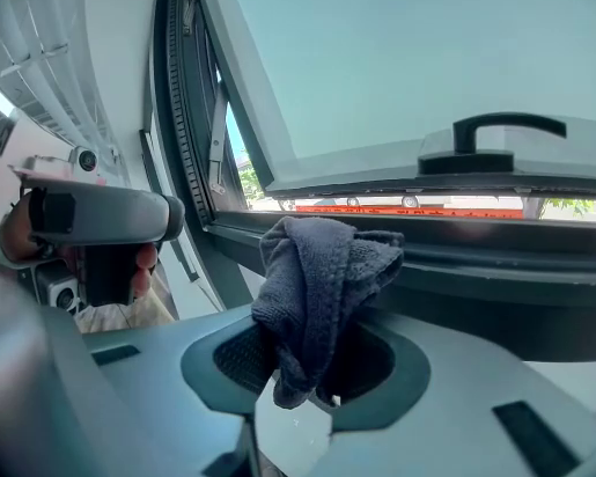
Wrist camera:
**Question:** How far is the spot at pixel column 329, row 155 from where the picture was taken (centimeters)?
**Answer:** 29.6 cm

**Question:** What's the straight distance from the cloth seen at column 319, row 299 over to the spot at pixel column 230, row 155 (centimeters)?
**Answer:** 41.9 cm

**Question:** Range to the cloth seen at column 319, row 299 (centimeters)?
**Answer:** 7.2 cm

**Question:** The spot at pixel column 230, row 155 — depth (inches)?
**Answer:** 15.1 in

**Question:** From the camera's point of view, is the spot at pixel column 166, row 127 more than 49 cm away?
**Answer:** no

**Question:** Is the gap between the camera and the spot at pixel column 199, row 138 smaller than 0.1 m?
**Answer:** no

